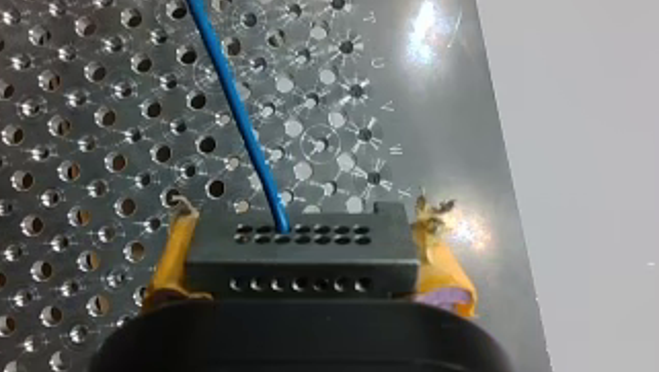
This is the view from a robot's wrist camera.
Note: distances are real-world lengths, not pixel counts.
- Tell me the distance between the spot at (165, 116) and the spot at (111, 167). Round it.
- 3 cm
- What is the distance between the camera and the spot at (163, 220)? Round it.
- 27 cm
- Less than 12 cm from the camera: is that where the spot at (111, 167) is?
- no
